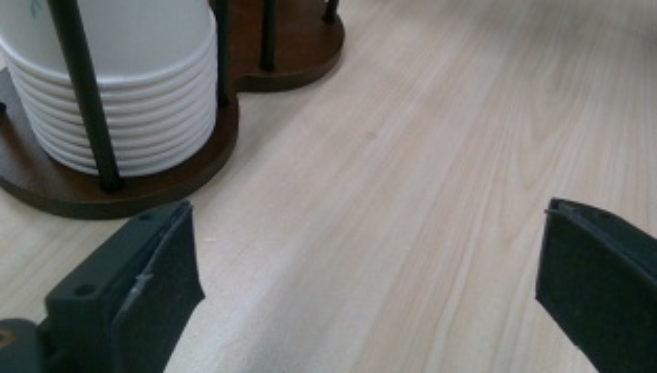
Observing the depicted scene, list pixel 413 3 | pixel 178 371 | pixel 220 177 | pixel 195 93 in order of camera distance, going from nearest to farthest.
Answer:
1. pixel 178 371
2. pixel 195 93
3. pixel 220 177
4. pixel 413 3

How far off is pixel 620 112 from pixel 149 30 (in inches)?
11.29

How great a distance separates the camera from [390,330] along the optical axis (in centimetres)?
16.7

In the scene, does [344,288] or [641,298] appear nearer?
[641,298]

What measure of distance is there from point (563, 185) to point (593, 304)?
0.173 meters

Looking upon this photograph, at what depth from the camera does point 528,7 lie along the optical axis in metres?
0.365

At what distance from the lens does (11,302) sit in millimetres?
147

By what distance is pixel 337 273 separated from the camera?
0.583ft

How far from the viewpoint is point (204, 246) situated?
0.572 feet

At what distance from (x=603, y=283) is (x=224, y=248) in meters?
0.132

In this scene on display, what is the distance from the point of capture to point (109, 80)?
0.141 metres

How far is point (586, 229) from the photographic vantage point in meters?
0.082

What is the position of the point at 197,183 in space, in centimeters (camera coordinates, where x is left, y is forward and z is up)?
(5.4, 18.7, 0.1)

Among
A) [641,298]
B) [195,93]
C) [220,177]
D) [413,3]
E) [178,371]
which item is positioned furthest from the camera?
[413,3]

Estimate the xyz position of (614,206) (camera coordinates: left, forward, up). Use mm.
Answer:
(-147, 233, -10)

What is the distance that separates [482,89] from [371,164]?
10.6 cm

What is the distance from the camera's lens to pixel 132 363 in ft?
0.224

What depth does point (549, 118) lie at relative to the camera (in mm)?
271

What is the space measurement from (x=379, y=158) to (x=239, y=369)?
119 millimetres

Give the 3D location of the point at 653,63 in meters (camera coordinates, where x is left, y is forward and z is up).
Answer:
(-0.245, 0.344, 0.092)

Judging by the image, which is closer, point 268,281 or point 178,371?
point 178,371

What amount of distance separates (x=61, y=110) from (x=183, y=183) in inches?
1.94

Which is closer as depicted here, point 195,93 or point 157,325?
point 157,325
